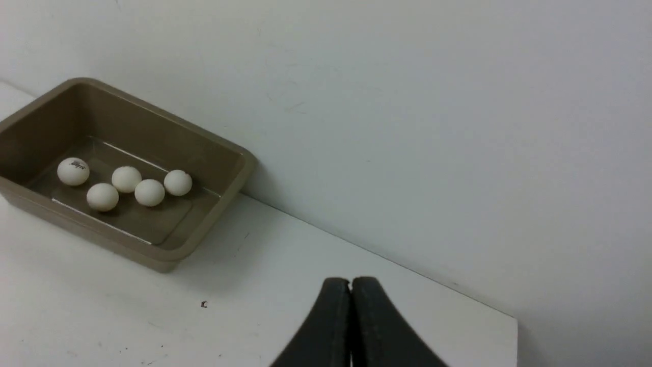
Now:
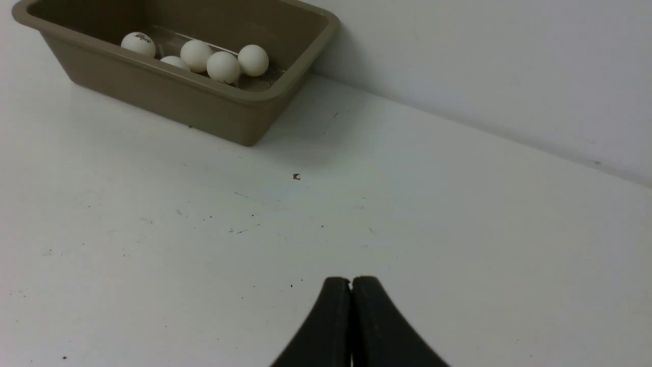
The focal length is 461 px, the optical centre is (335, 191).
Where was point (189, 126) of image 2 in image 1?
[115, 252]
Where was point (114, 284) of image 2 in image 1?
out of view
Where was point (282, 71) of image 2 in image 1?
[205, 186]
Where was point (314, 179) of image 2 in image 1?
[218, 307]
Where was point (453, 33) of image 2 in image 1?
[345, 182]
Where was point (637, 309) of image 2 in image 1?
out of view
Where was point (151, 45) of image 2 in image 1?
[85, 171]
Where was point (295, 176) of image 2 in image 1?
[203, 304]
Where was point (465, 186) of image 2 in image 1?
hidden
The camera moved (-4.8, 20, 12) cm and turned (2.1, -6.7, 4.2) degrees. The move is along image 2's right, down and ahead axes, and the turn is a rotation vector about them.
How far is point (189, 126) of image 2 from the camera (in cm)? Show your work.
Match in image 1: (115, 252)
Lens distortion: small
Corrected for the turn = (115, 252) rotated by (-2.1, 6.7, -4.2) degrees = (182, 279)
Shift in y = 279 − 126 = 153 px
Pixels from centre = 279 − 191 = 88 px
Depth = (focal length × move down − pixels from centre × move ahead) ÷ shift = (461 × 20 − 88 × 12) ÷ 153 = (9220 − 1056) ÷ 153 = 8164 ÷ 153 = 53.4 cm
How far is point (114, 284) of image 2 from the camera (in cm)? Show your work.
Match in image 1: out of view, so can't triangulate
Estimated depth ≈ 38.5 cm
